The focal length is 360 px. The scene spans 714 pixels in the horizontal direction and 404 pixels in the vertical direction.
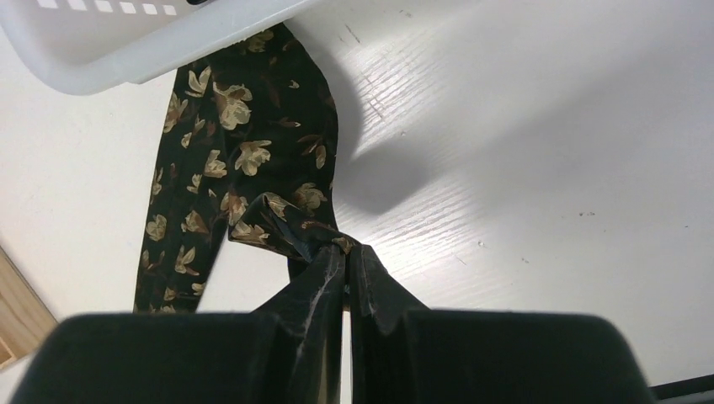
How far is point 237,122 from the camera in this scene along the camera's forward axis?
215mm

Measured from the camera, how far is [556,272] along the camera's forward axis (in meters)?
0.241

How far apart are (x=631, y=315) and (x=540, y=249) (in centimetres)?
7.2

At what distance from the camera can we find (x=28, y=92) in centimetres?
33.2

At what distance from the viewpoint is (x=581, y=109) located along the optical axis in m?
0.208

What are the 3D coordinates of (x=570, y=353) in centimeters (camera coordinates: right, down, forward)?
(1.8, 1.3, 3.1)

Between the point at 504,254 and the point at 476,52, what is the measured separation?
0.436 ft

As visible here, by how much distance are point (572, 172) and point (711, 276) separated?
10.2cm

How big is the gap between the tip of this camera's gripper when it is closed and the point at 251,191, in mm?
82

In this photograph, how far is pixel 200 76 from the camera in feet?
0.852

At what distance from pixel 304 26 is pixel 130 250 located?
0.277 meters

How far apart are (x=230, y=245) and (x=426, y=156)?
18.5cm

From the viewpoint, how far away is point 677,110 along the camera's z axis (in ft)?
0.639

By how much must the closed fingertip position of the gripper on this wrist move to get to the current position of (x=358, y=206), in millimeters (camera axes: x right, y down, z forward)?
(5, -14, 119)

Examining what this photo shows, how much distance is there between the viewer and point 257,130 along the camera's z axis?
0.216m

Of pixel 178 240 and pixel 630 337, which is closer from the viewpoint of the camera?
pixel 630 337

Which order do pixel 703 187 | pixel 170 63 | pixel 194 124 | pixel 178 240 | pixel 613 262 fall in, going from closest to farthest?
pixel 170 63
pixel 703 187
pixel 613 262
pixel 194 124
pixel 178 240

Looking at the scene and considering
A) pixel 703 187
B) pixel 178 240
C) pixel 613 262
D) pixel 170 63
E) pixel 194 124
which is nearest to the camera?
pixel 170 63

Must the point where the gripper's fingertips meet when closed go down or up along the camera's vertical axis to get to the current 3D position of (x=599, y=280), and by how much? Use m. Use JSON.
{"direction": "down", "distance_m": 0.034}

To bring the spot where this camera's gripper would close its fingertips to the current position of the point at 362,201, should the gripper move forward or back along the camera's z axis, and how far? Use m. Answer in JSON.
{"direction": "forward", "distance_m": 0.117}

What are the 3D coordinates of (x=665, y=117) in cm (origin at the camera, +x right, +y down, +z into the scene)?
(17.1, -4.6, 19.7)

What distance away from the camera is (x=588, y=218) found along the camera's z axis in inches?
8.85

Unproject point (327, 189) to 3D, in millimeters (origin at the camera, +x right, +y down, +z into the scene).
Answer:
(-17, -7, 230)

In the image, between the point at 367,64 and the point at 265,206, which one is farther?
the point at 367,64

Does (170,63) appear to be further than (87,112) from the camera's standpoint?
No

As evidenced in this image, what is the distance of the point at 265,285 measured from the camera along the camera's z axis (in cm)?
31.8
